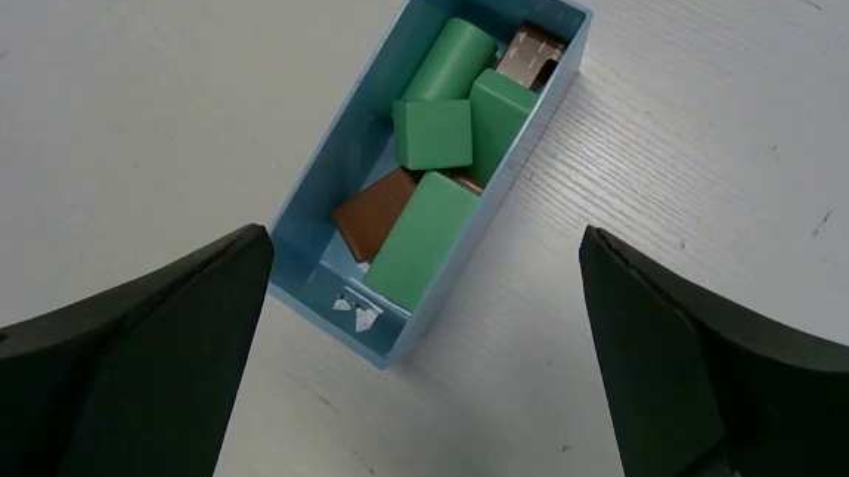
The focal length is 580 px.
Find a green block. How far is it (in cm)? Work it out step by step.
Position in the image: (417, 245)
Edges: (387, 296), (454, 183)
Span in pixels = sqrt((454 - 387)**2 + (296 - 183)**2) = 131 px
Physical span ~ 5.8 cm
Distance = focal length * physical span / span in pixels = 580 * 5.8 / 131 = 25.7 cm
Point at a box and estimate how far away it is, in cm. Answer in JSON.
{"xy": [316, 272], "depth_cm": 30.1}
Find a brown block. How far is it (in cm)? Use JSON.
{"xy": [365, 219], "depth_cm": 28.2}
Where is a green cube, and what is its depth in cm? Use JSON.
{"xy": [502, 105], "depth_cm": 25.0}
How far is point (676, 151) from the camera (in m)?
0.291
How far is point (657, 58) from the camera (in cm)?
29.9
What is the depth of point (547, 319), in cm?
29.0
